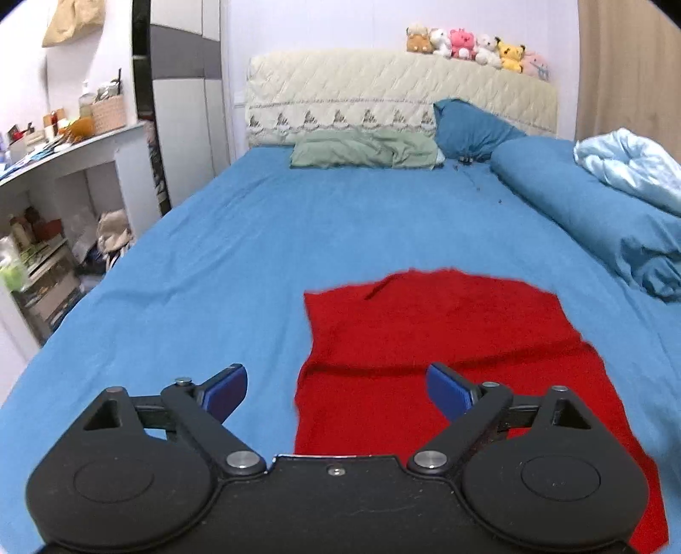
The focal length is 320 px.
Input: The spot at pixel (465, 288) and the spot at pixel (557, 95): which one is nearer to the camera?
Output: It looks like the spot at pixel (465, 288) is nearer.
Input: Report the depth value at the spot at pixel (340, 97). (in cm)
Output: Approximately 149.7 centimeters.
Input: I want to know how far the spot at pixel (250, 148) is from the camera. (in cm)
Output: 170.5 centimeters from the camera.
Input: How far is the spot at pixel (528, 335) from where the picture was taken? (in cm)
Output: About 42.3 centimeters from the camera.
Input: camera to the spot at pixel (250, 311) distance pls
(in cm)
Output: Roughly 49.4 centimeters from the viewpoint.
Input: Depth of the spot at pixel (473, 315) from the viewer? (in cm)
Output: The camera is 47.0 centimeters from the spot at pixel (473, 315).
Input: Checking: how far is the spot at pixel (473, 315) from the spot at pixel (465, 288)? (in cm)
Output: About 7.9 centimeters.
